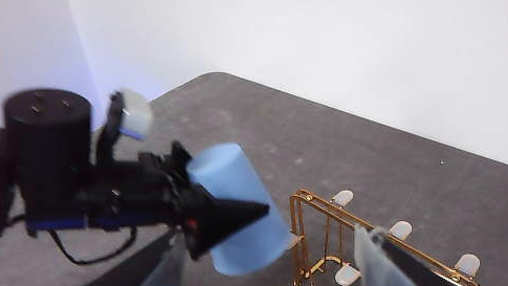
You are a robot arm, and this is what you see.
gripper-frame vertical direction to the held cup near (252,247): down
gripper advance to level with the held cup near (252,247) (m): 0.279
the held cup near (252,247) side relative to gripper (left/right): left
